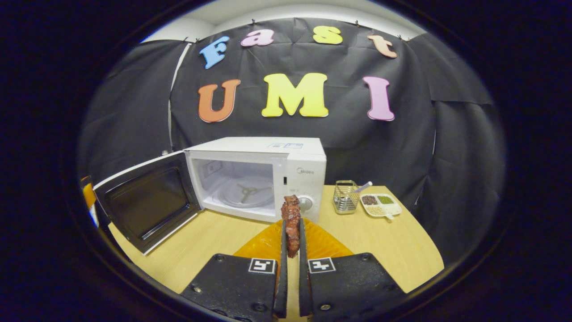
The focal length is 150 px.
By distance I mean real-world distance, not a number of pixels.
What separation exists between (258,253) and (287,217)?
63 mm

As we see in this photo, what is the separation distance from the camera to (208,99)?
723mm

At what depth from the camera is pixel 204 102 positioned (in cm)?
72.8

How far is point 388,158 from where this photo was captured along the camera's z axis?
66.7 cm

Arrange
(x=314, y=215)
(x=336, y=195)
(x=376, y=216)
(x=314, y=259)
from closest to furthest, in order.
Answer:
(x=314, y=259), (x=314, y=215), (x=376, y=216), (x=336, y=195)

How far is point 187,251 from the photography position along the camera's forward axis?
24.0cm

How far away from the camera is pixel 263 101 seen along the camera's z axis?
715 millimetres

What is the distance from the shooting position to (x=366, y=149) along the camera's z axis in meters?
0.690

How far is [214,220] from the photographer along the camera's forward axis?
405 millimetres

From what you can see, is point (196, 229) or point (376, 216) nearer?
point (196, 229)

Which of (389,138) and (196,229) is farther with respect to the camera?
(389,138)

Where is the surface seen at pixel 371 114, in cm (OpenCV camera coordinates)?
(45.1, -30.1, 62.6)

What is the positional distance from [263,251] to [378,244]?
39.0 cm

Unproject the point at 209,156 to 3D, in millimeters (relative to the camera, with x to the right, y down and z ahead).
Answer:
(-233, -26, 383)

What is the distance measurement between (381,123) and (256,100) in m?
0.711

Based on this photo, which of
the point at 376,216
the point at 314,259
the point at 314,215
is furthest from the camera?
the point at 376,216

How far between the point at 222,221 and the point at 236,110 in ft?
2.207

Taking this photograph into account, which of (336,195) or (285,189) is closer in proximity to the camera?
(285,189)

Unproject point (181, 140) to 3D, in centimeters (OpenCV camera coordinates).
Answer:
(-77.2, -19.8, 81.2)

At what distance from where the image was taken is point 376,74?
54.3 cm

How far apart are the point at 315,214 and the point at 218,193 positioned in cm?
38.3

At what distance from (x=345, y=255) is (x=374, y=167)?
2.563 feet

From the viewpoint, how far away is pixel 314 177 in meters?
0.304
